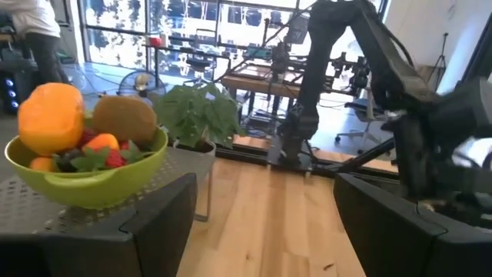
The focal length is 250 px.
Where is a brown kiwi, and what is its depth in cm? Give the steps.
Location: (124, 115)
Edge pixels: (120, 141), (128, 97)
Span in pixels = √((128 − 120)² + (141 − 97)²) = 45 px
Physical span ≈ 5.4 cm
Depth = focal length × physical span / span in pixels = 250 × 5.4 / 45 = 30.0 cm
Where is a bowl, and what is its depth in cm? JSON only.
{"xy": [96, 189], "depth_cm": 22.3}
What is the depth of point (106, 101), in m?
0.283
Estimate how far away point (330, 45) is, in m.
0.542
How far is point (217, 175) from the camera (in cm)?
62.7
